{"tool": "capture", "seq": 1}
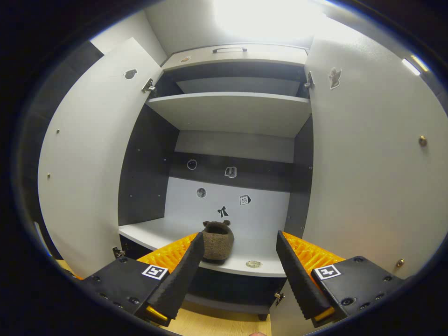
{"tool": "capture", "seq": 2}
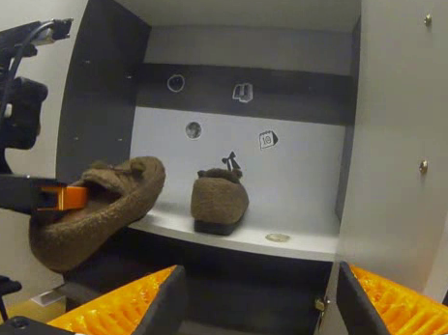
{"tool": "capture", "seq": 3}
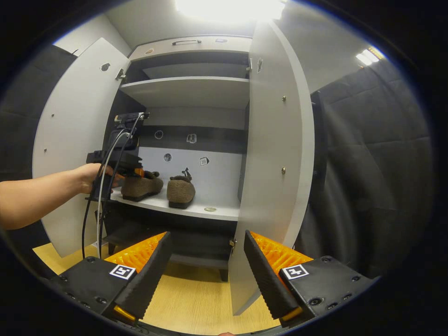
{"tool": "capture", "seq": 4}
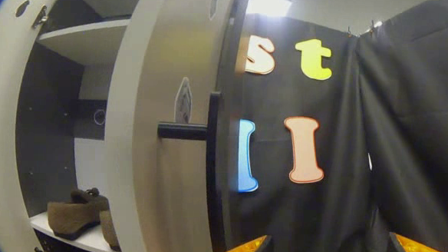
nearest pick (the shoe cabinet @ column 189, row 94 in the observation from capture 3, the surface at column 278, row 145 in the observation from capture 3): surface at column 278, row 145 in the observation from capture 3
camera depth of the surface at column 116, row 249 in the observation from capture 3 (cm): 45.6
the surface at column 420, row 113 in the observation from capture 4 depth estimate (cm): 64.8
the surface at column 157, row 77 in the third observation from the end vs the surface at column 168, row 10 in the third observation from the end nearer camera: surface at column 168, row 10 in the third observation from the end
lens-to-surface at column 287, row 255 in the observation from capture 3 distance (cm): 8.9
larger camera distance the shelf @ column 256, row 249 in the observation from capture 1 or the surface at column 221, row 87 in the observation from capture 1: surface at column 221, row 87 in the observation from capture 1
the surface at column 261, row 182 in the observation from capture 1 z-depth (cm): 52.3
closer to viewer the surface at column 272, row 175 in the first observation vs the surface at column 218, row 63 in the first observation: surface at column 218, row 63 in the first observation
